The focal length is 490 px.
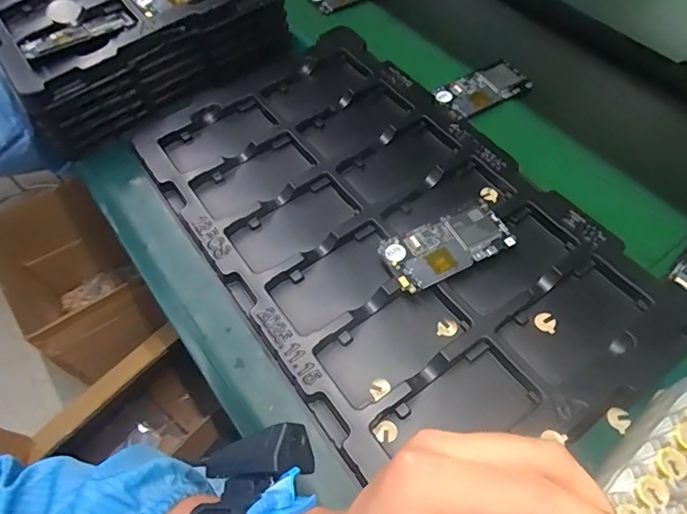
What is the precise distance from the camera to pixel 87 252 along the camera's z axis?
122.7cm

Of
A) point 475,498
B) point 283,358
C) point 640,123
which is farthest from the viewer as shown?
point 640,123

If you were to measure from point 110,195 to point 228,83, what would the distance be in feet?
0.72

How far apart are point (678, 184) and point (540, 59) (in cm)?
40.5

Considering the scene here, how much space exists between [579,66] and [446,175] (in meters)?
0.73

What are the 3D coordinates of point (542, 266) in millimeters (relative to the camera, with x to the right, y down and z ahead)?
(194, 9, 472)

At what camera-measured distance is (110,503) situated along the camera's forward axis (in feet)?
0.93

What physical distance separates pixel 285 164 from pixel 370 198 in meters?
0.11

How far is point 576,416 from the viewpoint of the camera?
38.6 centimetres

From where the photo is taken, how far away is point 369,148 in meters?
0.57

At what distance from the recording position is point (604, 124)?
43.38 inches

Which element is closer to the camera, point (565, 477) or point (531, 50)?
point (565, 477)

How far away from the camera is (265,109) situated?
0.61 metres

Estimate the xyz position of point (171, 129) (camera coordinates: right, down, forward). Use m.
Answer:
(-0.209, -0.155, 0.602)

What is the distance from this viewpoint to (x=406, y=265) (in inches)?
18.44

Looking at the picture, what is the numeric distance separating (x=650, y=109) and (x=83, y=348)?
4.193 ft

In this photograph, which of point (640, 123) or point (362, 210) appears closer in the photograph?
point (362, 210)

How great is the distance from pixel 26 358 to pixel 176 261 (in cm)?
89.3

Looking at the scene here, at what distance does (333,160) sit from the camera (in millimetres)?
569

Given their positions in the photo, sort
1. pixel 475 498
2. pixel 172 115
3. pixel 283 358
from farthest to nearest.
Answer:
pixel 172 115 → pixel 283 358 → pixel 475 498

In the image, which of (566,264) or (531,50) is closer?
(566,264)

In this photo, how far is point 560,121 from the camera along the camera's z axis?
1135mm

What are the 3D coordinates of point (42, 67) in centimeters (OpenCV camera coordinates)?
(-34.4, -21.6, 57.0)
